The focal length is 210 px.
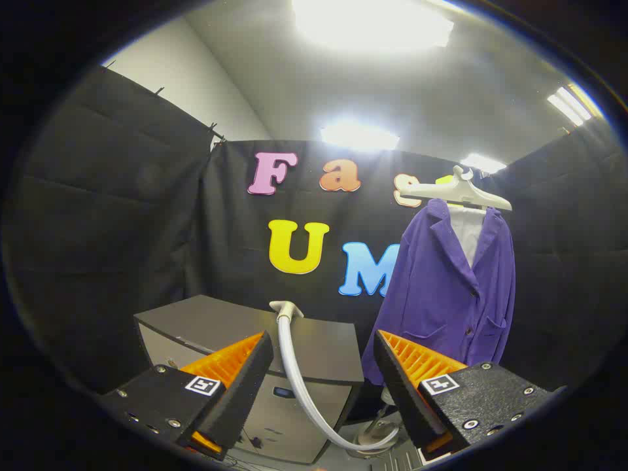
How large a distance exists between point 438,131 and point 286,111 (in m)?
2.194

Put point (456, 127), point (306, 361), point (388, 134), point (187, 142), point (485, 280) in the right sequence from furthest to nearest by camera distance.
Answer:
point (388, 134), point (456, 127), point (187, 142), point (485, 280), point (306, 361)

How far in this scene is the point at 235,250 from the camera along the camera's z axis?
1.062m

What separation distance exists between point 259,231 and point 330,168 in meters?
0.588

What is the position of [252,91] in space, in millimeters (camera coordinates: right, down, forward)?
(-833, -2180, 2128)

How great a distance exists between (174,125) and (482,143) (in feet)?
11.967

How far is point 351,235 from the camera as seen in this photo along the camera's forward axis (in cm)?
110.7

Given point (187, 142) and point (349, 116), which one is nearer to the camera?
point (187, 142)

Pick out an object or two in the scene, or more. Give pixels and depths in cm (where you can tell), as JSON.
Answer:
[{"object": "grey cabinet", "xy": [245, 324], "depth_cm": 47.3}, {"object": "white hanger", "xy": [456, 189]}, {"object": "black cloth wall", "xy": [114, 216]}, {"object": "floor", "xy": [259, 463]}, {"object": "purple jacket", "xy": [451, 287], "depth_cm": 45.2}]

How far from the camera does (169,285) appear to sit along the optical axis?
860 millimetres

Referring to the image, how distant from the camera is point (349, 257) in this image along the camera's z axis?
1.076 m

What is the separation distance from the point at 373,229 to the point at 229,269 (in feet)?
2.585

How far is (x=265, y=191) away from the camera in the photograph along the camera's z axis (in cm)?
116.4

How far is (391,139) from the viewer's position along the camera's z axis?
2.877 meters

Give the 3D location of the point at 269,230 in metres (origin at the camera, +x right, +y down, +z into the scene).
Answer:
(-0.235, -0.031, 1.125)

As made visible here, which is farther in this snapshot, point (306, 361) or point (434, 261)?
point (434, 261)

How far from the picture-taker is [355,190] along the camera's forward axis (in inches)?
46.05

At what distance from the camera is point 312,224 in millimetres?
1137
